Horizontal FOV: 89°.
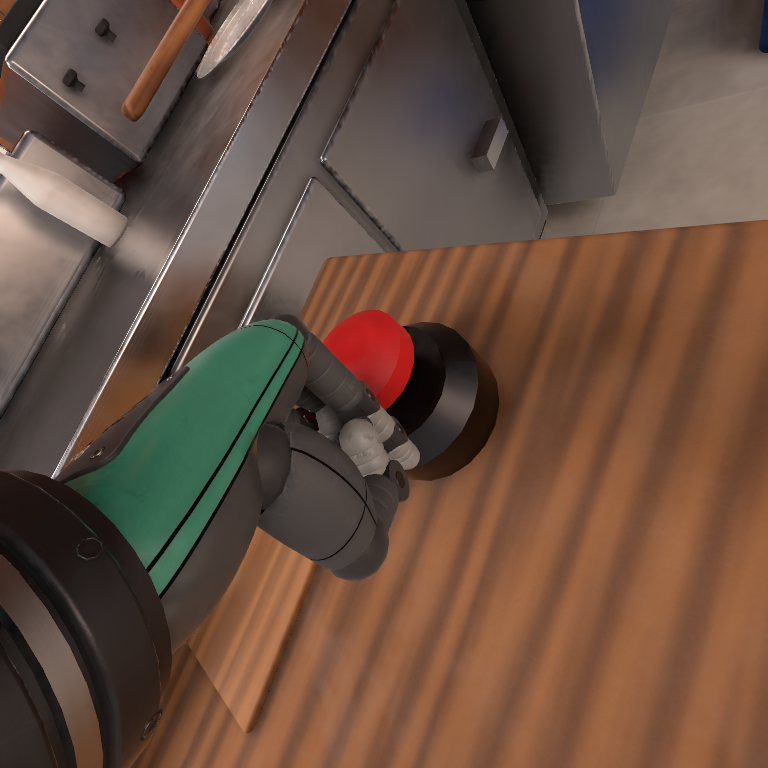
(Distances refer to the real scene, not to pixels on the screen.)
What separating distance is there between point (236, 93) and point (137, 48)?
0.405 meters

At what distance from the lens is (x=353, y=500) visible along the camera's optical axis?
0.350 feet

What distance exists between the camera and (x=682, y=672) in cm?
16.3

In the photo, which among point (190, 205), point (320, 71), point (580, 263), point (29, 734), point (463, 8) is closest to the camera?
point (29, 734)

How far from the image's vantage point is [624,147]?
108.0cm

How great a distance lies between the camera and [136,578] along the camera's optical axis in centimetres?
6.2

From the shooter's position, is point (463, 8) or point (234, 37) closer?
point (234, 37)

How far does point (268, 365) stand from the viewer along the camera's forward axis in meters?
0.110

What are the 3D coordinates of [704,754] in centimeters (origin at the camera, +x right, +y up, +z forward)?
(12.6, -14.6, 15.1)

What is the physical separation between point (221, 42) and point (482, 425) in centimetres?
84.5

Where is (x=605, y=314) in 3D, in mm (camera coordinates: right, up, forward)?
(137, 43, 238)

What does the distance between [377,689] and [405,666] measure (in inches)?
0.97

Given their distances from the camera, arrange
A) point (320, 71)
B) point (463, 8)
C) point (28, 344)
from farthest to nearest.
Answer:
point (463, 8) > point (28, 344) > point (320, 71)

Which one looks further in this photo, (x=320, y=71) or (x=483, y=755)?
(x=320, y=71)

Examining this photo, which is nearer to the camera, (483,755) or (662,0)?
(483,755)

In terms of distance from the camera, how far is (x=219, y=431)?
0.086m

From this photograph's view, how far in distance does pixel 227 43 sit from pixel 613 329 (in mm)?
810

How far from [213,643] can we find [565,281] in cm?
39.3

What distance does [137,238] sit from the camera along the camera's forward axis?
535 mm

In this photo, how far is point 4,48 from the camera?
2.014 feet

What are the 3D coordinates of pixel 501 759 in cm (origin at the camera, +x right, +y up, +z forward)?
(5.7, -18.3, 18.8)

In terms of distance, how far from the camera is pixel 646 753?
0.161 metres

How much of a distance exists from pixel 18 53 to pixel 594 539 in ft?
3.262
